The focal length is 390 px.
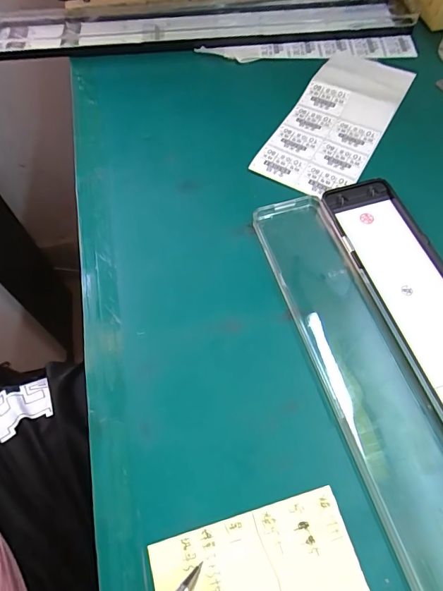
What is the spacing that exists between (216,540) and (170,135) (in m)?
0.318

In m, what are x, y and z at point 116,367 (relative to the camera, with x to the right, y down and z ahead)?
(-0.067, 0.046, 0.251)

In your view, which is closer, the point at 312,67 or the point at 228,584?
the point at 228,584

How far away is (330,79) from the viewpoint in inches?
15.16

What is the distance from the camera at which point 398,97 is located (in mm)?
371

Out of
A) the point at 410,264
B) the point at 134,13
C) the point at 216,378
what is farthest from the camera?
the point at 134,13

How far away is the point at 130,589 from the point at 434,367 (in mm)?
209

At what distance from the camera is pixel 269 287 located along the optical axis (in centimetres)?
28.1

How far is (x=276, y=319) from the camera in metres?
0.267

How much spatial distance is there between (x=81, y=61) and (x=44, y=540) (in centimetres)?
46.6

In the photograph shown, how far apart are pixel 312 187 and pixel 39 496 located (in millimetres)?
363

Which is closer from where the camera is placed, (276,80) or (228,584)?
(228,584)

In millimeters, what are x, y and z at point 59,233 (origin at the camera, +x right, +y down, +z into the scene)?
(-422, -163, 1028)

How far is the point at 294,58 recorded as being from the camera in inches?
16.19

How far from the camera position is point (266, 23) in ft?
1.397

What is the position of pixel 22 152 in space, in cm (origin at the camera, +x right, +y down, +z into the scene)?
(-41.1, -29.5, 81.5)

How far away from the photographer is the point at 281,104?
1.209 ft

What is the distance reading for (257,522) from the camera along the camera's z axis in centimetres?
21.0

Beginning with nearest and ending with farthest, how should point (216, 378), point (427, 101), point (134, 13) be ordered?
point (216, 378)
point (427, 101)
point (134, 13)

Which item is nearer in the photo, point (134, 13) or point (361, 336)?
point (361, 336)

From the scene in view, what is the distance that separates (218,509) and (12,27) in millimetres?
522

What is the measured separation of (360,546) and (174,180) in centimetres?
28.4

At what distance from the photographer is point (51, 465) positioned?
372 mm
